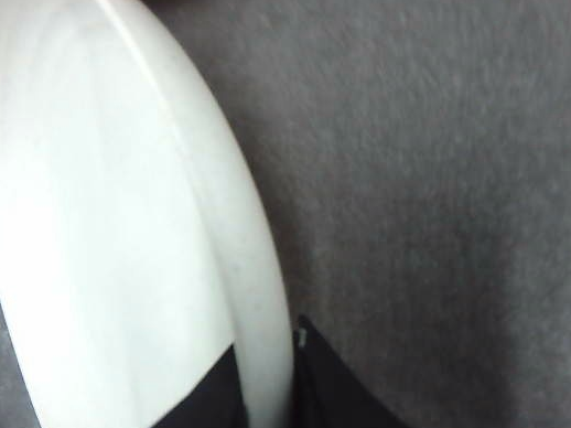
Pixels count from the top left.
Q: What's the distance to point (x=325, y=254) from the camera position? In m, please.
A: 0.164 meters
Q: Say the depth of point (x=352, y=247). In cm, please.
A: 15.9 centimeters
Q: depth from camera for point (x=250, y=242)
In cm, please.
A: 9.1 centimeters
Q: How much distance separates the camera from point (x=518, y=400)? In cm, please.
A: 13.5 centimeters
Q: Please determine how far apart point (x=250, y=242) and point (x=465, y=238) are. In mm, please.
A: 75 millimeters
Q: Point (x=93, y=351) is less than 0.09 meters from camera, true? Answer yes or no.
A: No
